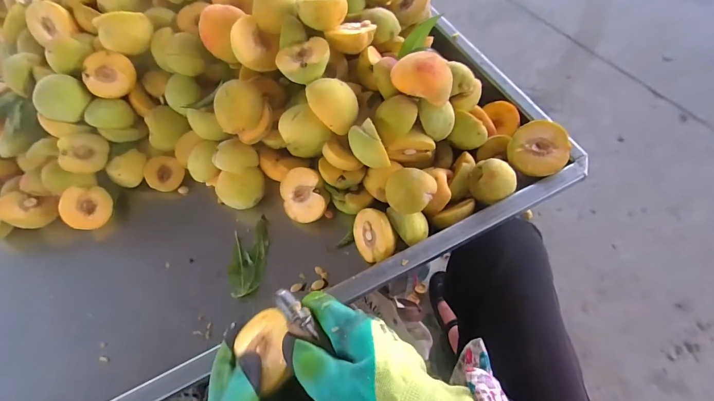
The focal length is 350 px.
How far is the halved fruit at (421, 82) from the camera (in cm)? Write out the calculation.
Edge pixels: (390, 78), (452, 78)
Real size ~ 6.9 cm
Size in the image = 452 - 390 = 62 px
Depth = focal length * real size / size in the image = 350 * 6.9 / 62 = 39.0 cm
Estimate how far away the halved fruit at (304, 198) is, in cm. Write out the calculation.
Edge pixels: (303, 167), (303, 223)
Real size ~ 7.5 cm
Size in the image = 223 - 167 = 56 px
Depth = focal length * real size / size in the image = 350 * 7.5 / 56 = 46.9 cm
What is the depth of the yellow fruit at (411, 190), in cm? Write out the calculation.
Edge pixels: (385, 190), (436, 190)
Real size ~ 5.9 cm
Size in the image = 436 - 385 = 51 px
Depth = focal length * real size / size in the image = 350 * 5.9 / 51 = 40.5 cm
